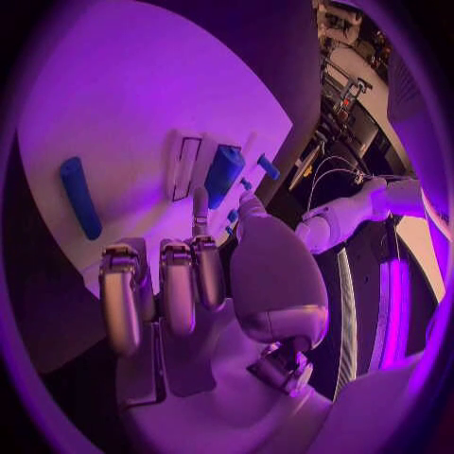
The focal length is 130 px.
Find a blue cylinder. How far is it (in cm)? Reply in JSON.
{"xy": [227, 163], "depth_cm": 11.2}
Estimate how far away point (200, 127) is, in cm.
10.1
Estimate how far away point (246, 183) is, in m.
0.22
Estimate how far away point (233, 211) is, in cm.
28.6
